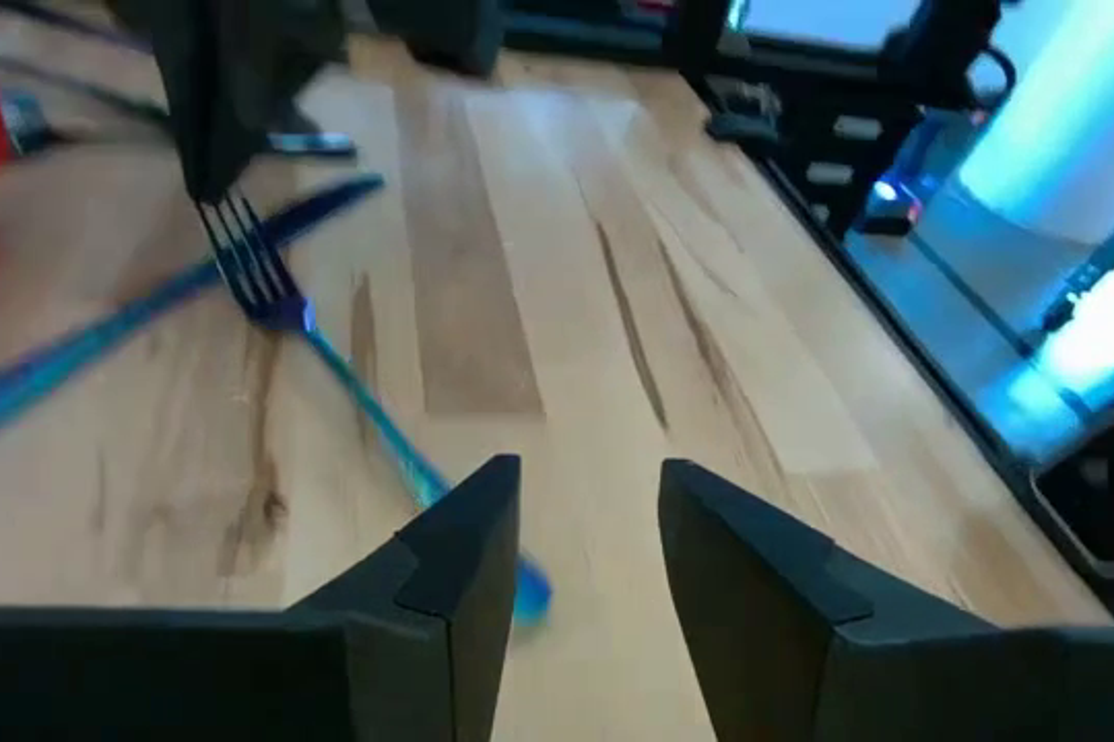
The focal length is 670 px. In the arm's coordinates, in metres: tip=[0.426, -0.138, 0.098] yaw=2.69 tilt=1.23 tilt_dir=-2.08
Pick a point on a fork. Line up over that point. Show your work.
Fork: pixel (273, 301)
Going straight down, the gripper lands at: (499, 731)
Offset right in the picture ≈ -0.096 m
Offset up in the picture ≈ 0.147 m
Picture right, in the arm's axes = (cos(yaw), sin(yaw)) = (cos(2.69), sin(2.69)) = (-0.900, 0.436)
Picture up, in the arm's axes = (-sin(yaw), cos(yaw)) = (-0.436, -0.900)
Move = offset right × picture right + offset up × picture up = -0.096 × (-0.900, 0.436) + 0.147 × (-0.436, -0.900) = (0.022, -0.174) m
New position = tip + move = (0.426, -0.138) + (0.022, -0.174) = (0.448, -0.312) m
Distance to move = √(0.022² + (-0.174)²) = 0.175 m
Lined up before the move (within 0.02 m)? 0.175 ≥ 0.02, so no
